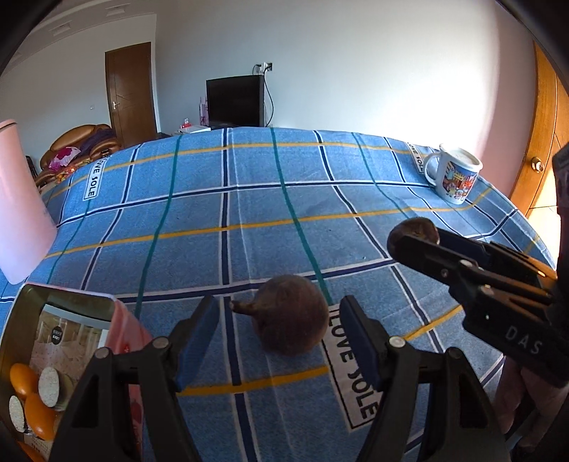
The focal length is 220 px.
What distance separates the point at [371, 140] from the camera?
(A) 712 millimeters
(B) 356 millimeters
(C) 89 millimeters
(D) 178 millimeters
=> (B)
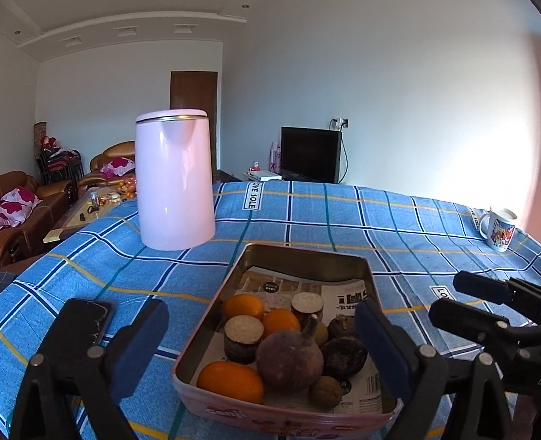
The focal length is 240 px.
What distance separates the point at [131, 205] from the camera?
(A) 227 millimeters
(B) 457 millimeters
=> (B)
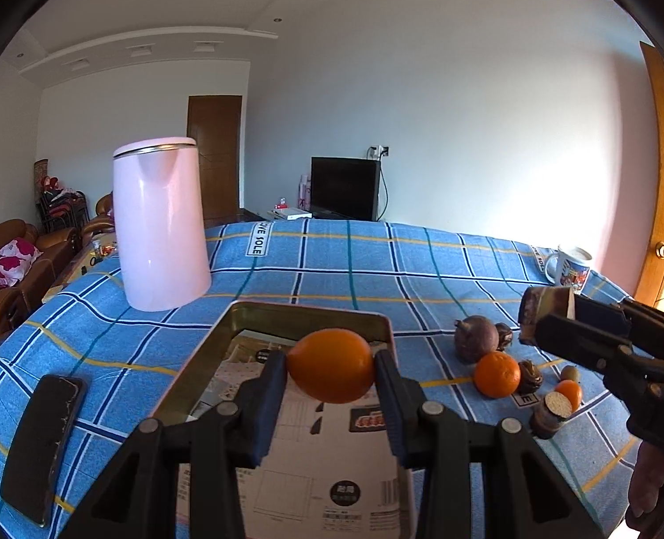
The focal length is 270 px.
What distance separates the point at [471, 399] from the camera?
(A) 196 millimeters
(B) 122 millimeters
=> (A)
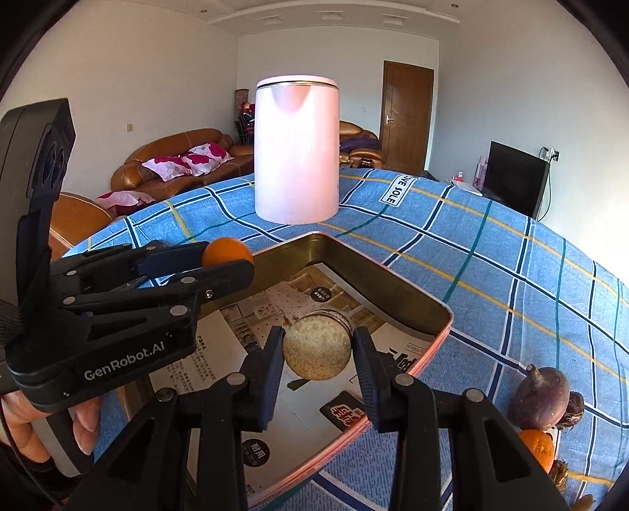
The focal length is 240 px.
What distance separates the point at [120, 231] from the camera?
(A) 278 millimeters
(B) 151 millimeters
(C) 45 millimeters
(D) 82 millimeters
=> (A)
